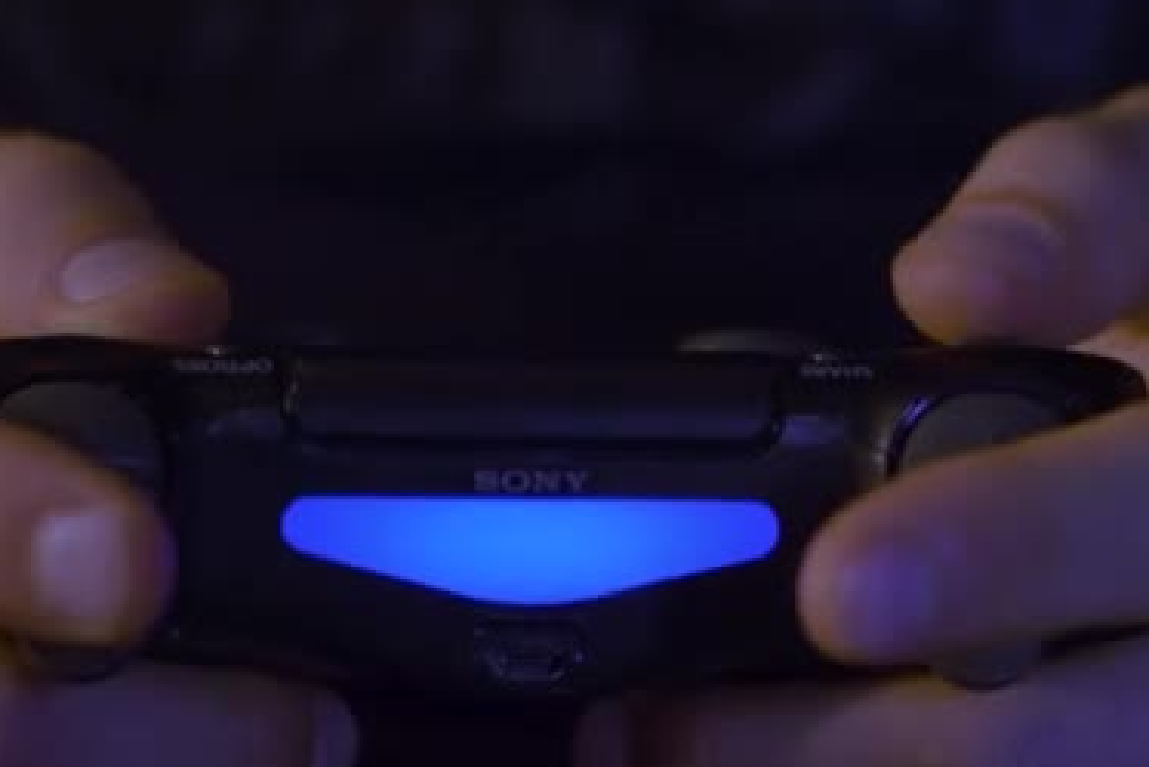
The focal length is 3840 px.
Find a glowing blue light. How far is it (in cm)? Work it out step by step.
Pixel: (531, 540)
Endpoints: (284, 540), (771, 546)
Size in pixels = sqrt((771 - 284)^2 + (546 - 540)^2) = 487 px
Actual size ≈ 6.2 cm
Distance = focal length * actual size / size in pixels = 3840 * 6.2 / 487 = 48.9 cm
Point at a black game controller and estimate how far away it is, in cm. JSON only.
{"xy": [515, 497], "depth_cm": 48.2}
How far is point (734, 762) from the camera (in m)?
0.513
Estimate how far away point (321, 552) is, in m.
0.487
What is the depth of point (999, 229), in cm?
52.9
